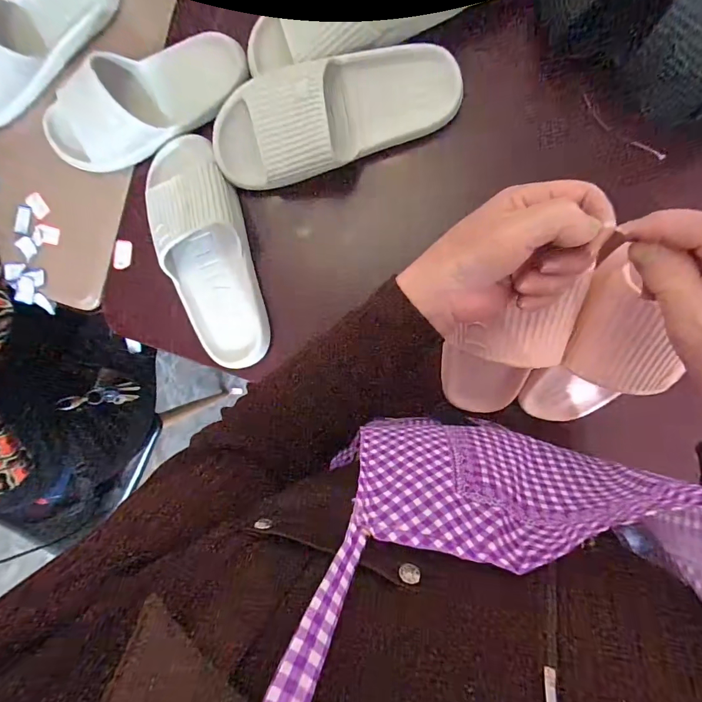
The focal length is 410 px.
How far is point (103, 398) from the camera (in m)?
0.79
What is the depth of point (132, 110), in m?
0.46
